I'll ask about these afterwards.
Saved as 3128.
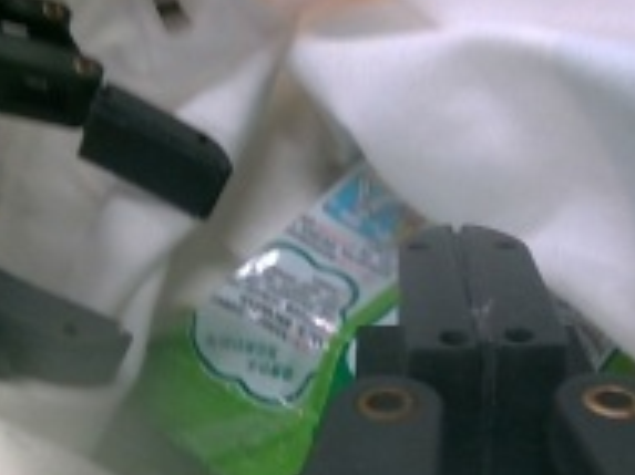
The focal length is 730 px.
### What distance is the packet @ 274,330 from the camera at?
182 millimeters

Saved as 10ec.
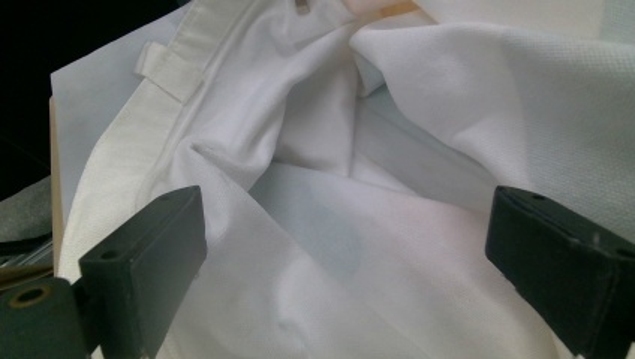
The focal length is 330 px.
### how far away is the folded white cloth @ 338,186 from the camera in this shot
184 millimeters

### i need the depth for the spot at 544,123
117 millimeters

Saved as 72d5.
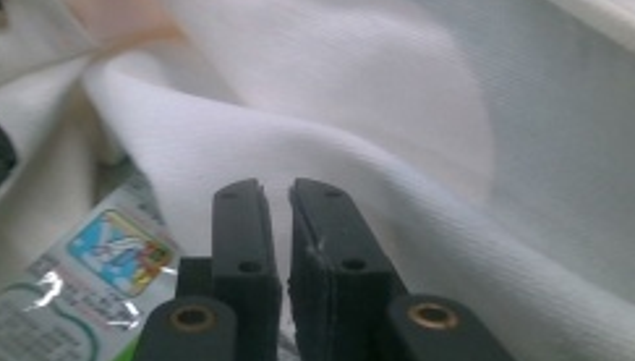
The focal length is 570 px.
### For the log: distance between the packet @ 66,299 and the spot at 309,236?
100 millimeters

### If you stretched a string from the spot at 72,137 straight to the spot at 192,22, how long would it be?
61 millimeters

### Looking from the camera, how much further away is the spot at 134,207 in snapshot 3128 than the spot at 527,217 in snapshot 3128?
63 millimeters

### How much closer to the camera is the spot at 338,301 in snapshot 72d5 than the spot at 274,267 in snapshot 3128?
122 millimeters

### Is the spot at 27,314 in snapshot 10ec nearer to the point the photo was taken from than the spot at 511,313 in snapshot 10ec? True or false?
true

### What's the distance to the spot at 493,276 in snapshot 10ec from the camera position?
136 millimeters

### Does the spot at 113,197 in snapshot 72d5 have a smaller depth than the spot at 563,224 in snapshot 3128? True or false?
false

